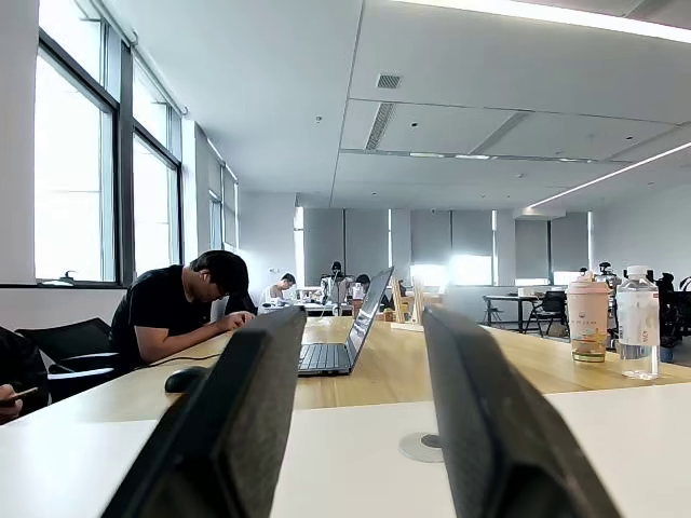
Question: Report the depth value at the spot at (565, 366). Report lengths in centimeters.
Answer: 60.8 cm

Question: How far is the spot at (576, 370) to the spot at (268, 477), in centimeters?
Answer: 65.3 cm

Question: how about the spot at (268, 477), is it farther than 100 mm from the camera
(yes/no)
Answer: no

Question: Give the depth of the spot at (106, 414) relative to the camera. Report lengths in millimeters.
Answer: 383 mm

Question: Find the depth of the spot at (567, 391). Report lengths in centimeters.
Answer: 45.9 cm

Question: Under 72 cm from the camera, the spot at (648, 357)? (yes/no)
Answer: yes

